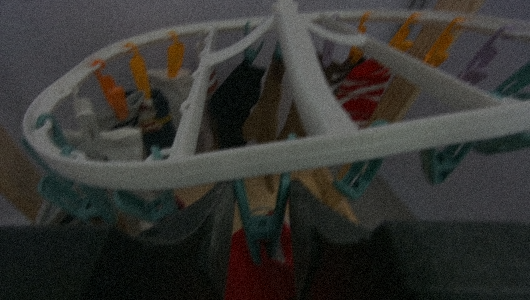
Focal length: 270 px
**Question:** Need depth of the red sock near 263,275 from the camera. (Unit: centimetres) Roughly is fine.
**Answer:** 16

